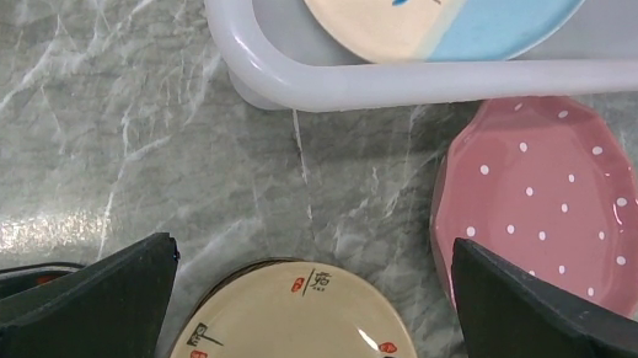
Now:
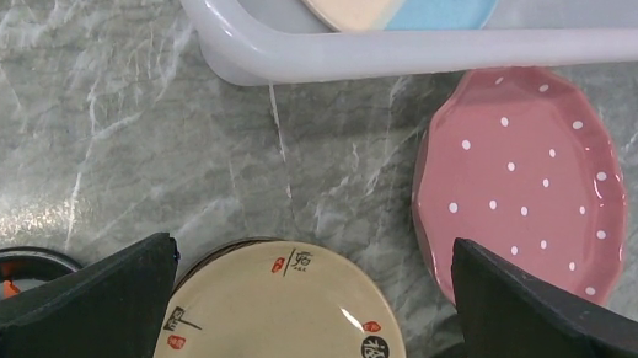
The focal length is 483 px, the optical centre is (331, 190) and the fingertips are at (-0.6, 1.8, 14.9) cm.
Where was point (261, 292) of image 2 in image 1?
[280, 310]
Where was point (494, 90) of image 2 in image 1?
[513, 116]
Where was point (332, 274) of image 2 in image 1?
[350, 295]
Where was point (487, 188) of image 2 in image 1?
[505, 213]
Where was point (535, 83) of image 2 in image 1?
[554, 109]
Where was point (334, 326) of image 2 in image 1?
[351, 346]
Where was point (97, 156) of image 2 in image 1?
[129, 177]
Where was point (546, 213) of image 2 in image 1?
[564, 238]
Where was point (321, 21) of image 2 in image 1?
[349, 52]
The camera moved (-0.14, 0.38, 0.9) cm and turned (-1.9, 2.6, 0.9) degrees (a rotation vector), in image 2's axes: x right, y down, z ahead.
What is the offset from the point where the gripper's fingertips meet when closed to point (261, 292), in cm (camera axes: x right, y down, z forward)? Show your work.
In image 1: (280, 310)
Lens distortion: small
Corrected for the turn = (280, 310) rotated by (1.9, -2.6, -0.9) degrees = (260, 295)
Disparity in y = 295 − 292 = 3 px, too small to triangulate
Estimated depth ≈ 27.8 cm
Right of the camera = (x − centre x) × depth / focal length = (261 − 331) × 27.8 / 483 = -4.0 cm
Down from the camera = (y − centre y) × depth / focal length = (292 − 190) × 27.8 / 483 = 5.9 cm
From the fingertips = (right, down, depth) − fingertips = (-4.0, 5.9, 27.8) − (-0.6, 1.8, 14.9) = (-3.4, 4.1, 12.9) cm
Would closing now pinch that exact spot? no
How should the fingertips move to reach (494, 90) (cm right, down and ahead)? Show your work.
In image 1: (513, 116)
Lens distortion: small
Corrected for the turn = (513, 116) rotated by (1.9, -2.6, -0.9) degrees = (488, 98)
Disparity in y = 98 − 90 = 8 px, too small to triangulate
Estimated depth ≈ 33.1 cm
Right of the camera = (x − centre x) × depth / focal length = (494 − 331) × 33.1 / 483 = 11.2 cm
Down from the camera = (y − centre y) × depth / focal length = (90 − 190) × 33.1 / 483 = -6.9 cm
From the fingertips = (right, down, depth) − fingertips = (11.2, -6.9, 33.1) − (-0.6, 1.8, 14.9) = (11.8, -8.7, 18.2) cm
Would closing now pinch that exact spot? no
